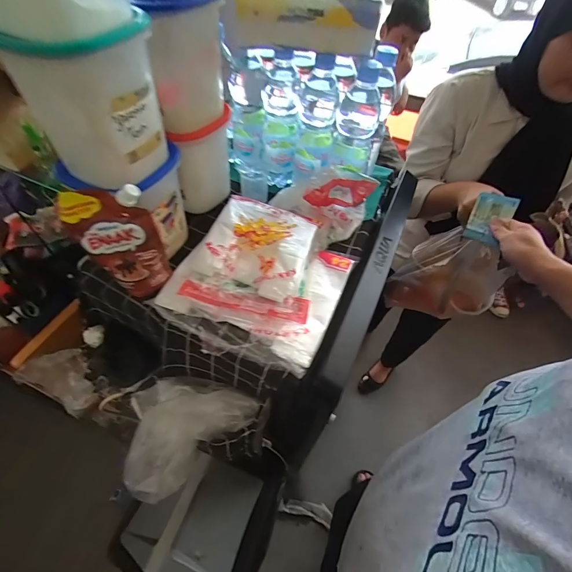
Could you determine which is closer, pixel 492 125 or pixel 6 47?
pixel 6 47

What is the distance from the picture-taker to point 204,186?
581mm

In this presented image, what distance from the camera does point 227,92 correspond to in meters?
0.569

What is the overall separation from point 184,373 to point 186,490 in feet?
1.027

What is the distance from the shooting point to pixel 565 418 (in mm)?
212

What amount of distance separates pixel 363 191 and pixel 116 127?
15.44 inches

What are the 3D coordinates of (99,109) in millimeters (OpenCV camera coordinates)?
(-186, -176, 327)

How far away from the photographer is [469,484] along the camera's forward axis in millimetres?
254

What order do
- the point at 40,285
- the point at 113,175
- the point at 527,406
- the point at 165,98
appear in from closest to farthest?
1. the point at 527,406
2. the point at 113,175
3. the point at 165,98
4. the point at 40,285

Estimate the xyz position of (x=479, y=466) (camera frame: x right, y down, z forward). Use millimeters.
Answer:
(152, 142, 258)

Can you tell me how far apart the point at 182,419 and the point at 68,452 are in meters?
0.852

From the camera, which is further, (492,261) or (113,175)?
(492,261)

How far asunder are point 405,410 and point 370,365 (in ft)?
0.819

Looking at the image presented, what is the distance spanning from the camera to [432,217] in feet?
2.754

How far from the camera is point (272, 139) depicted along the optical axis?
0.616 metres

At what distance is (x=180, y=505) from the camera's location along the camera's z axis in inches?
26.23

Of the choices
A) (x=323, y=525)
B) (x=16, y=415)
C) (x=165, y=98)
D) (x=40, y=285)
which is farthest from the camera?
(x=323, y=525)

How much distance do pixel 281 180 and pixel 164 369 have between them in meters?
0.410

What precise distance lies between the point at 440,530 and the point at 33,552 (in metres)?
1.291

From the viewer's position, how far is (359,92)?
1.650ft

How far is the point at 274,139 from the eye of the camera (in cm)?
61.5

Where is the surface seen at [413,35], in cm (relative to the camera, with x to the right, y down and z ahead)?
(52.7, -103.3, 135.6)

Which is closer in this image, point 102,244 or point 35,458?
point 102,244
